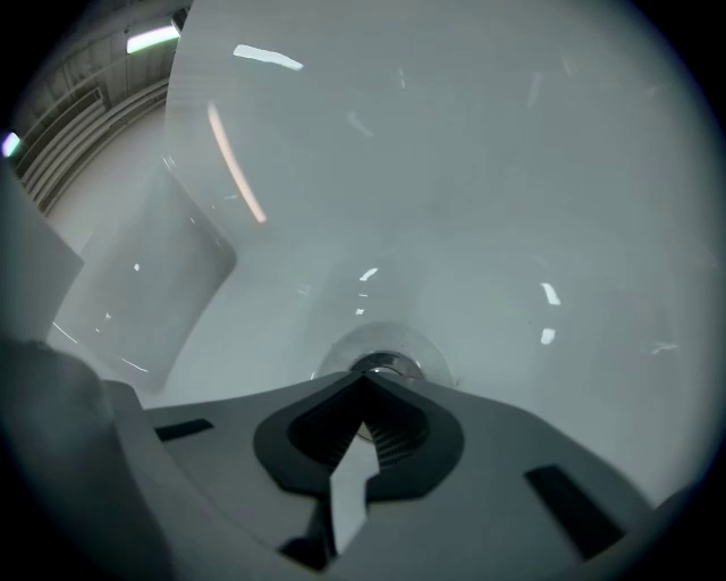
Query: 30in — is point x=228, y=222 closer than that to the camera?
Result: Yes.
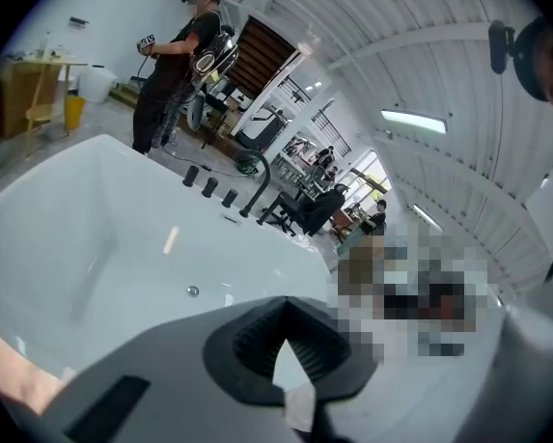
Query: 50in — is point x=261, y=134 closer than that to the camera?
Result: No.
